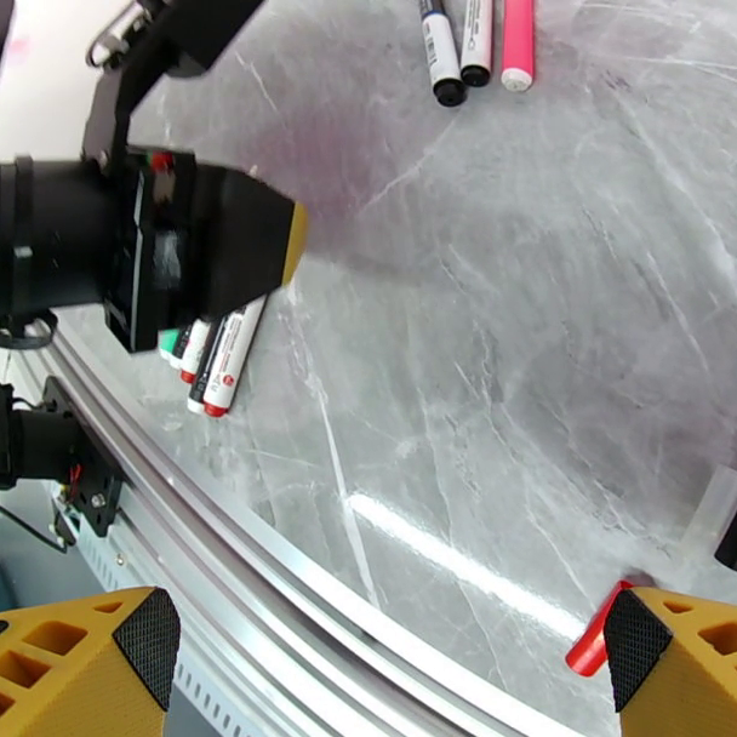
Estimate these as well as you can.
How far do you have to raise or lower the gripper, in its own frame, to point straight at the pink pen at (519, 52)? Up: 5 inches.
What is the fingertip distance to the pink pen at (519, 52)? Roughly 10 inches.
